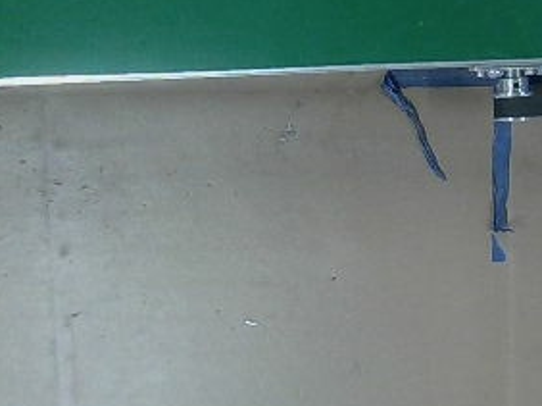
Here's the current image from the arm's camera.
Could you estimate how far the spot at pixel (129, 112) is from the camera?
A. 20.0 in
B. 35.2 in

A

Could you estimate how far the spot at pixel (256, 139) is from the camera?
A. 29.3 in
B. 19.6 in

B

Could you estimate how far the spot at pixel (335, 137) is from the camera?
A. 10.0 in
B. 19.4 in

B

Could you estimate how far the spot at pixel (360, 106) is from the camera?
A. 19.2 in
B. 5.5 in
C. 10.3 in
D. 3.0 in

A

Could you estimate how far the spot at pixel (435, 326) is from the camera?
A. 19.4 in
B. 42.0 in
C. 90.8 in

A

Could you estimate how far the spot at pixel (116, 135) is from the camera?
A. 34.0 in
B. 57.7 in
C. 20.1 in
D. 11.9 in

C

